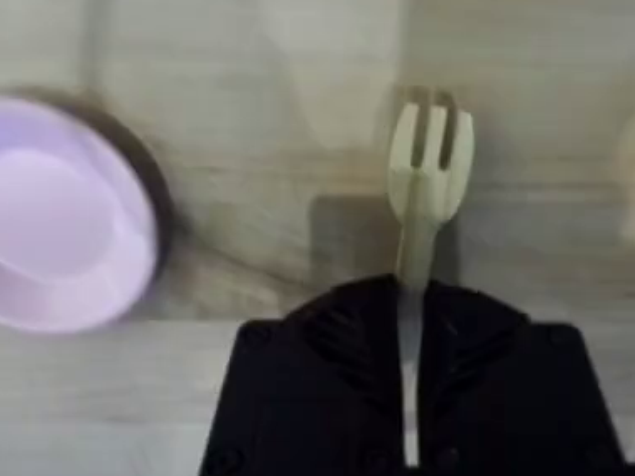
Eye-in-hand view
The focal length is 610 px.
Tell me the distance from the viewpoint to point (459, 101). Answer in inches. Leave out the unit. 7.5
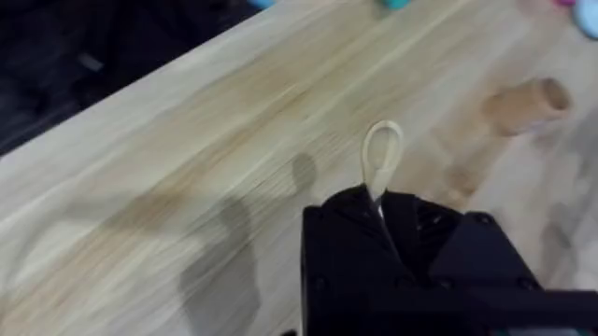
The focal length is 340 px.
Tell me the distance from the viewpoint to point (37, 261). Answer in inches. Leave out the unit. 9.9
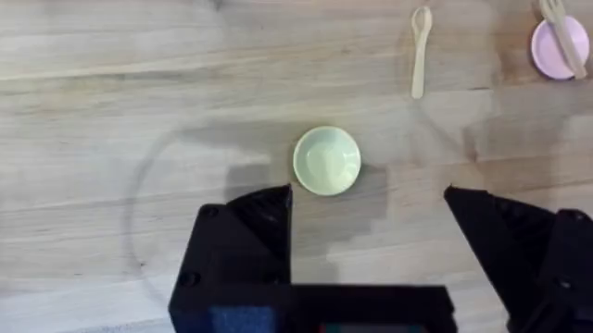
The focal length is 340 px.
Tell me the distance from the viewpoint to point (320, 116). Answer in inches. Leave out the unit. 15.8
